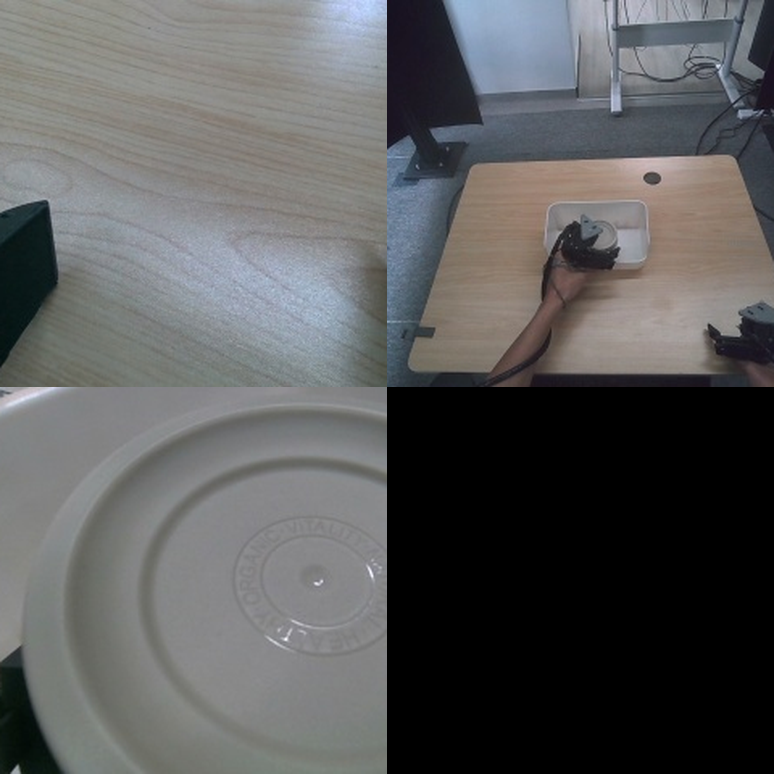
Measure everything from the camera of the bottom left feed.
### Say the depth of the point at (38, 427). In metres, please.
The camera is 0.118 m from the point at (38, 427).

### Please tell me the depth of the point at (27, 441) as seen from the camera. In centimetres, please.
11.8 cm or so.

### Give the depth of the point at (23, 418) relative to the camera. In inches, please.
It's about 4.5 in away.

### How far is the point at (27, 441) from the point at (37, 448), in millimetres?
Roughly 3 mm in a straight line.

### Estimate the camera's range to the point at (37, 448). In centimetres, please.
The camera is 12.1 cm from the point at (37, 448).

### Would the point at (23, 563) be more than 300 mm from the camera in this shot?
No.

